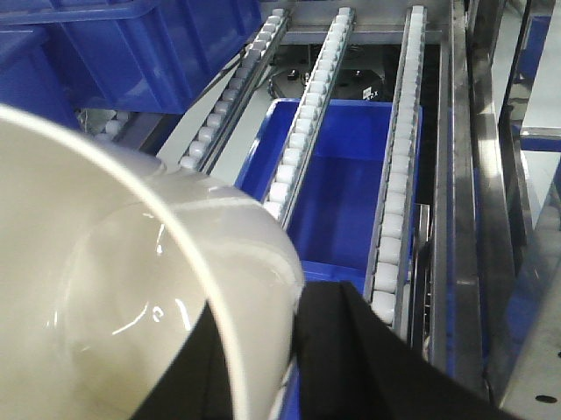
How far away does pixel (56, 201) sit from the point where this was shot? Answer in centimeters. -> 15.0
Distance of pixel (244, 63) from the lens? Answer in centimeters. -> 82.8
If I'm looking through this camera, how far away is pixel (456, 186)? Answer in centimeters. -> 49.8
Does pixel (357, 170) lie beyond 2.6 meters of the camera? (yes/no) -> No
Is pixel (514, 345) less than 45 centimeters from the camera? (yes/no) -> Yes
